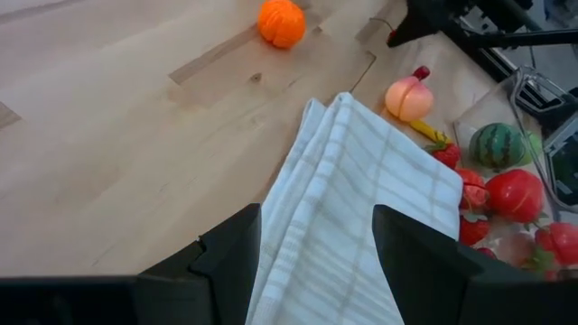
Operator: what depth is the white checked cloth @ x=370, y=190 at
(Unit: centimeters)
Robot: 24.9
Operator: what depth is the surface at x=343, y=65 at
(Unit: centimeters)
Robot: 36.6
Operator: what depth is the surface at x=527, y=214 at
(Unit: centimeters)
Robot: 31.9
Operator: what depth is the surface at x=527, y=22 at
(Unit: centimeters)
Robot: 77.5
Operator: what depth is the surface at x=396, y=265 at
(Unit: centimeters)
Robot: 8.8
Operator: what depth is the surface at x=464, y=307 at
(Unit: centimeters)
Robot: 5.9
